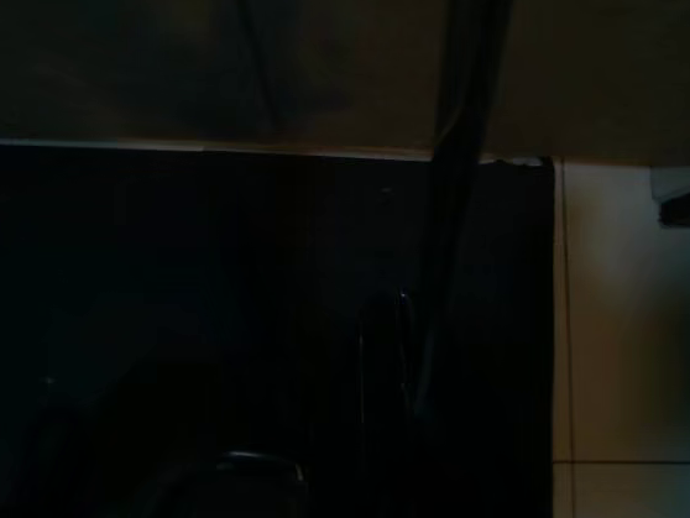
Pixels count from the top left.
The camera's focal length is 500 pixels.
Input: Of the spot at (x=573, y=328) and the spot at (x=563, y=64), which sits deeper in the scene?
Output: The spot at (x=573, y=328)
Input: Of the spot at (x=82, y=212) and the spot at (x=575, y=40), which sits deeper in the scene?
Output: The spot at (x=82, y=212)
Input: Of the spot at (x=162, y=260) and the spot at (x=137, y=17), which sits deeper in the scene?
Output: The spot at (x=162, y=260)
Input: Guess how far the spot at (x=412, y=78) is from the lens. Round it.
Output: About 41 cm
